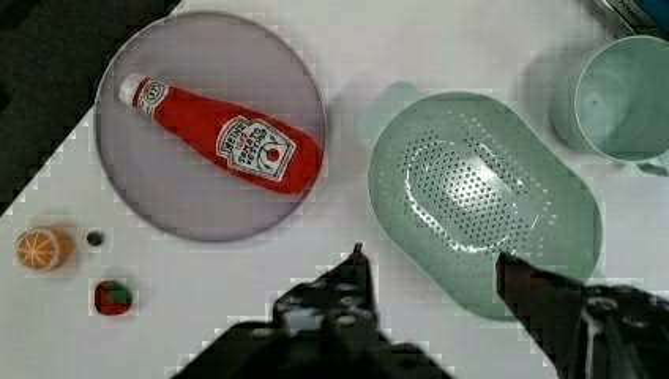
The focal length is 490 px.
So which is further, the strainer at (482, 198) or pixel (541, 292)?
The strainer at (482, 198) is farther.
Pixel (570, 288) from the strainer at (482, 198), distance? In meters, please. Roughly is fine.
roughly 0.39 m
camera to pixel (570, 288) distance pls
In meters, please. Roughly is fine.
Looks like 0.14 m.
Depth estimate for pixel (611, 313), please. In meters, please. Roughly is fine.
Looks like 0.12 m.
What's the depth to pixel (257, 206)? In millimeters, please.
I'd estimate 545 mm.
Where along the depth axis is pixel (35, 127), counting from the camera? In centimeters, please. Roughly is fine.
134 cm, roughly.
